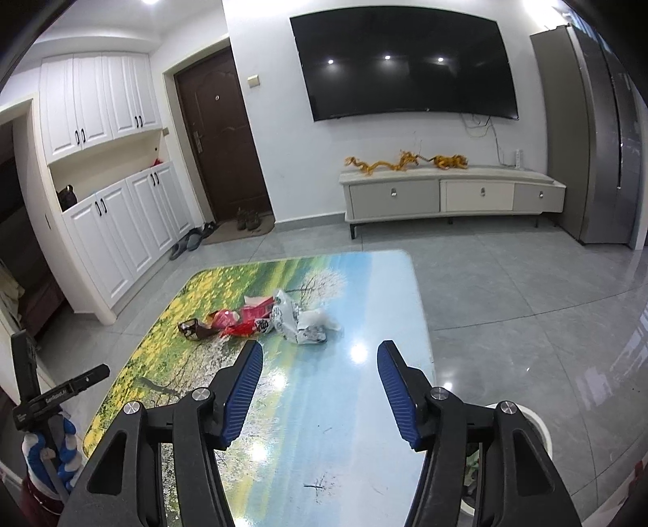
the spot at x=148, y=390 or the spot at x=358, y=228 in front - the spot at x=148, y=390
distance between the spot at x=148, y=390 and the spot at x=318, y=76 - 181.1 centimetres
farther object (the spot at x=354, y=329 | the spot at x=318, y=76) - the spot at x=318, y=76
closest between the spot at x=279, y=360 and the spot at x=319, y=106 - the spot at x=279, y=360
camera range to the spot at x=486, y=294 - 99.8 centimetres
